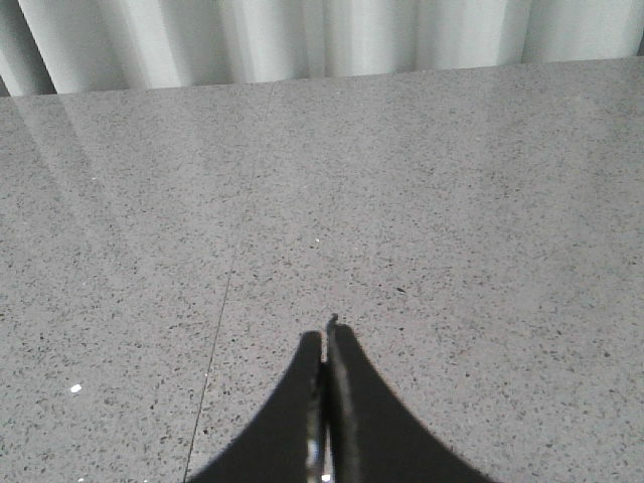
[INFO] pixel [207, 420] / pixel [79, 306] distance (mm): 140
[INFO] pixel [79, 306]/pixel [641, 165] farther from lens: pixel [641, 165]
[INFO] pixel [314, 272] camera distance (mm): 362
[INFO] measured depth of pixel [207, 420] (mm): 280
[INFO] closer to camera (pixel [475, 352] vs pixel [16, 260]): pixel [475, 352]
